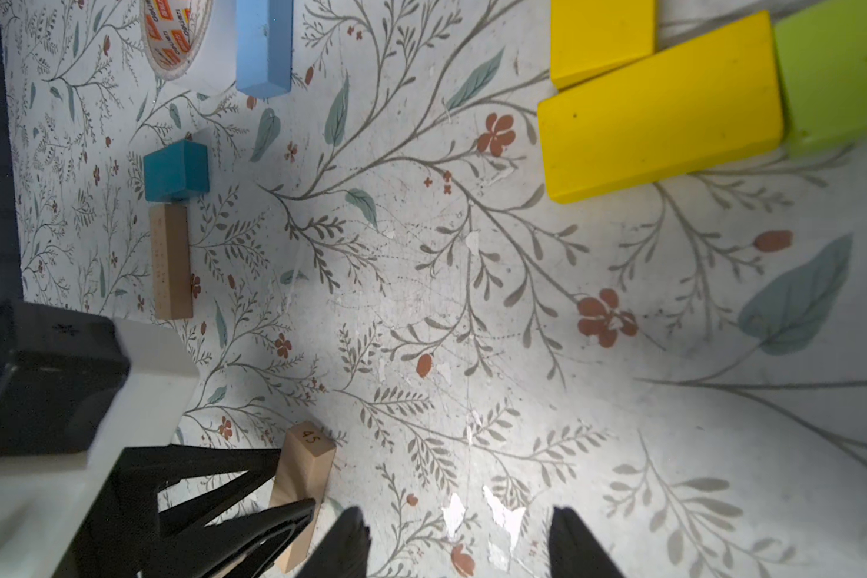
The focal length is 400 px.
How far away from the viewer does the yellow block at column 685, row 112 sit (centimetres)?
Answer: 10.9
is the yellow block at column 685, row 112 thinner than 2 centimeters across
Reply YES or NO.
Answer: NO
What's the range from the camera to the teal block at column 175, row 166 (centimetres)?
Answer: 26.2
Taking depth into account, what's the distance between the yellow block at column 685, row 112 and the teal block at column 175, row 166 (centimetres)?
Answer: 29.6
